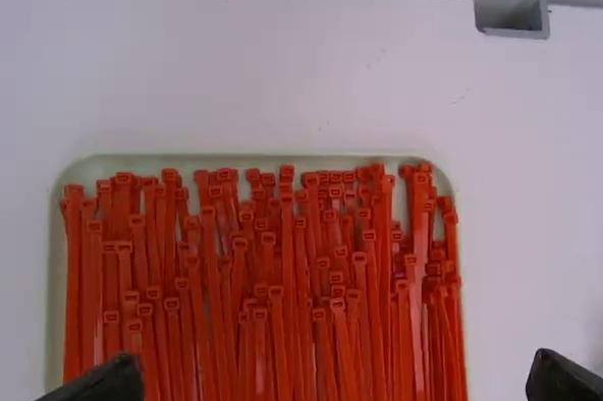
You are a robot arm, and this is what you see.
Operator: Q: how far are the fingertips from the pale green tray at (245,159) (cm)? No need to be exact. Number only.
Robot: 20
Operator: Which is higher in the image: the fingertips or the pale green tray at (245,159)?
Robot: the pale green tray at (245,159)
